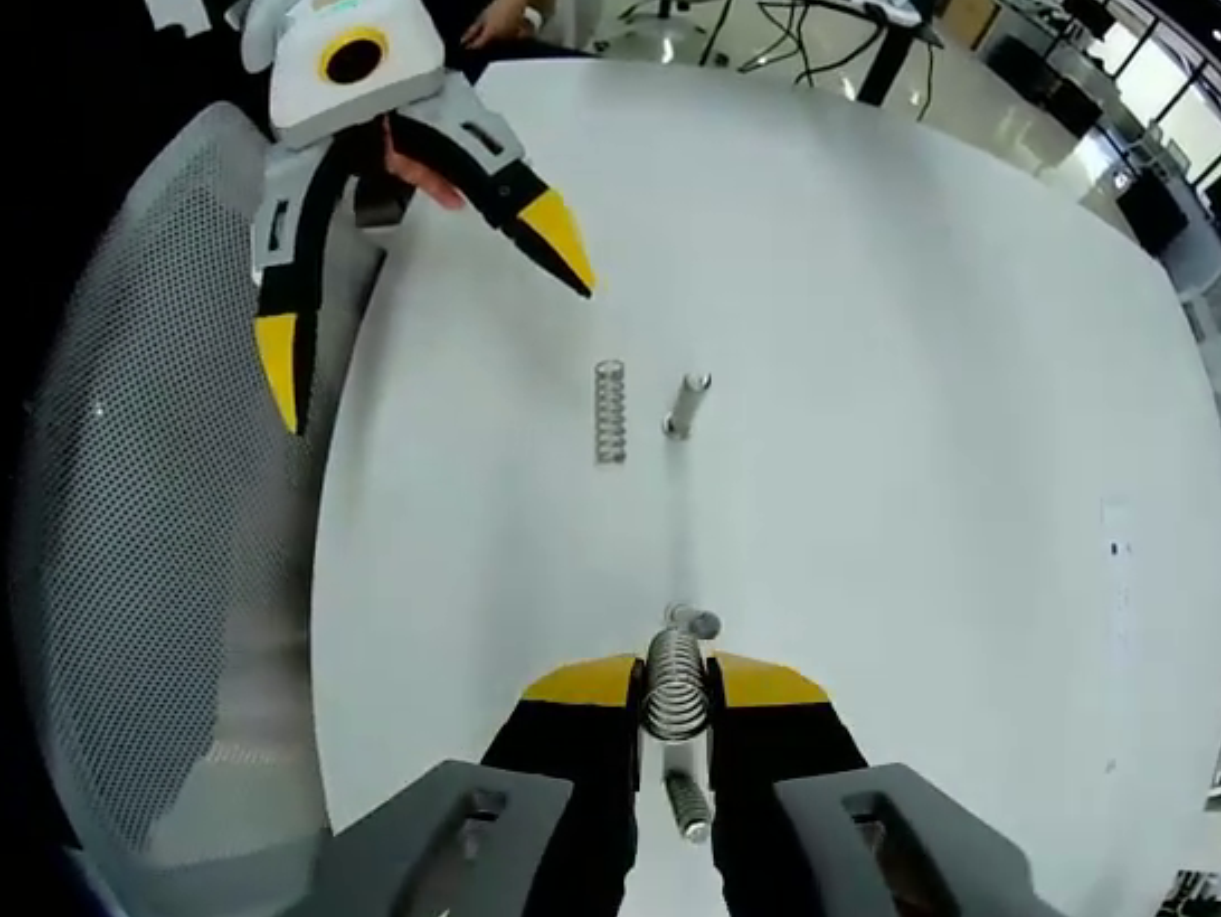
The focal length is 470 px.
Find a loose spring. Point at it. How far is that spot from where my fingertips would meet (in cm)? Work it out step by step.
Where the fingertips would meet: at (672, 669), depth ≈ 12.5 cm
Loose spring: at (611, 412), depth ≈ 24.5 cm
Ahead = object depth − fingertip depth = 24.5 − 12.5 = 12.0 cm
Right of the fingertips ≈ -2.8 cm
Down from the fingertips ≈ -8.3 cm
Distance = √(ahead² + right² + down²) = √(12.0² + (-2.8)² + (-8.3)²) = 14.9 cm
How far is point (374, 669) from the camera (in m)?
0.19
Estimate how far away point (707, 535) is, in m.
0.23
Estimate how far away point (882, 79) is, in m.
0.43
